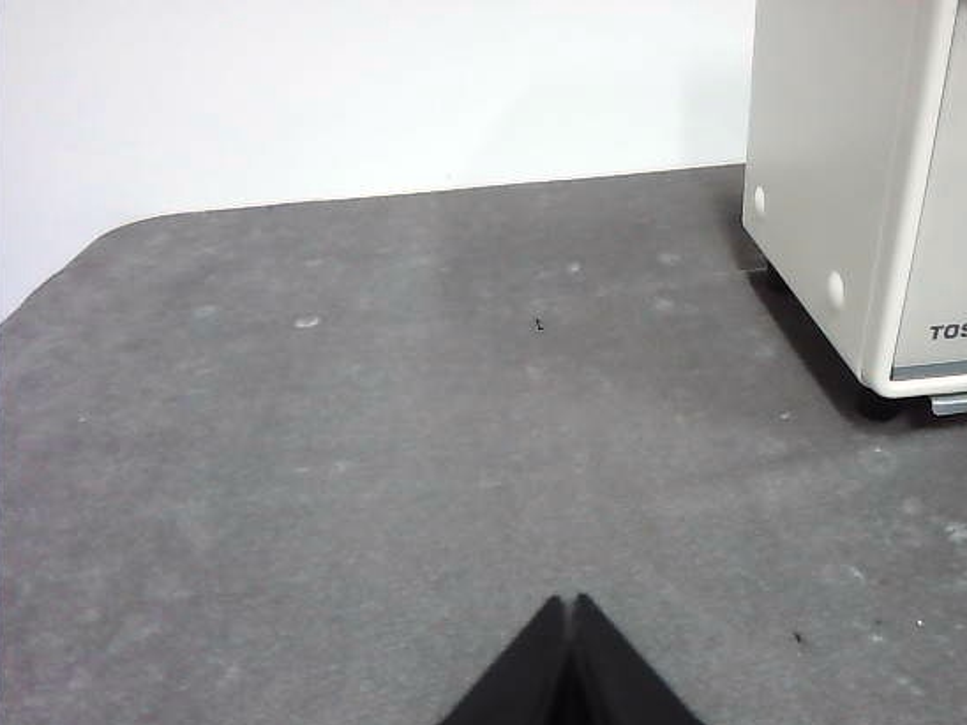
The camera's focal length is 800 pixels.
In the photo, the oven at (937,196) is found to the right of the gripper.
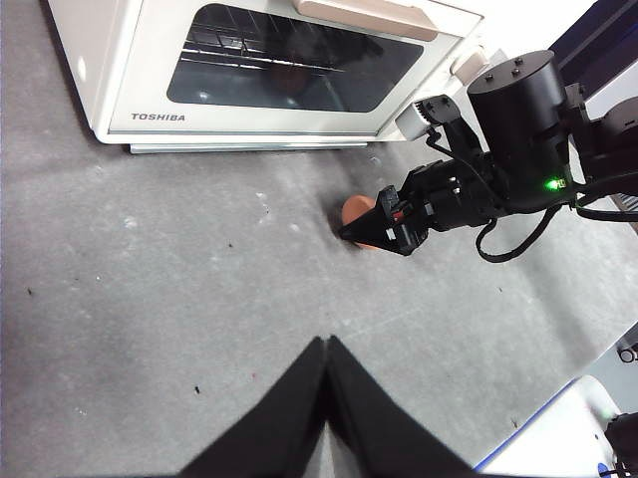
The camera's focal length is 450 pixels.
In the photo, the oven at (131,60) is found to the left of the gripper.
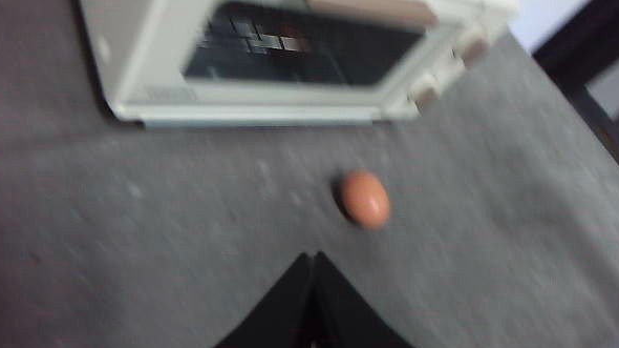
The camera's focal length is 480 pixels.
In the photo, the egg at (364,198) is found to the right of the gripper.
